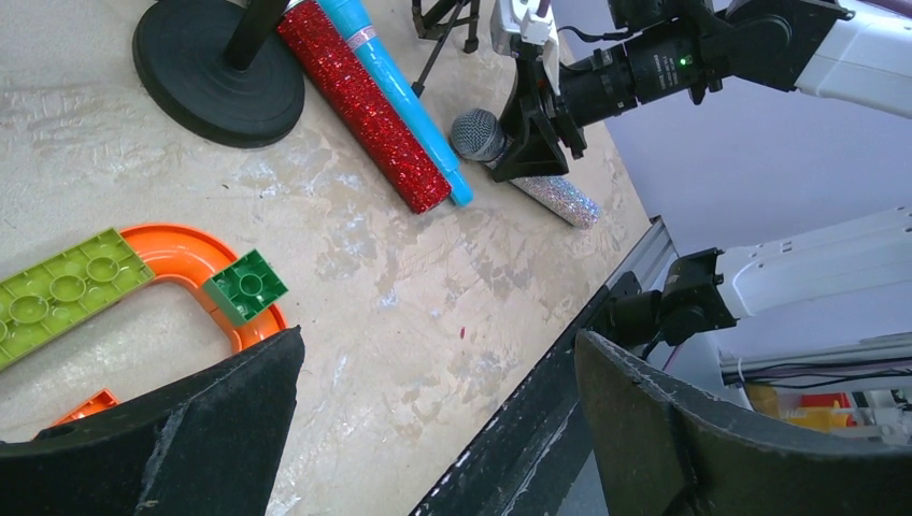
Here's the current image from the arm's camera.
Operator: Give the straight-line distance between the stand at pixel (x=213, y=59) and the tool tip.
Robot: I estimate 27.5 cm.
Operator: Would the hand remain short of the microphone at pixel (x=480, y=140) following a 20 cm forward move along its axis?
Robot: yes
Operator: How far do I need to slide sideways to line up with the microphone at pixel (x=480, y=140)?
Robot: Around 2.6 cm to the right.
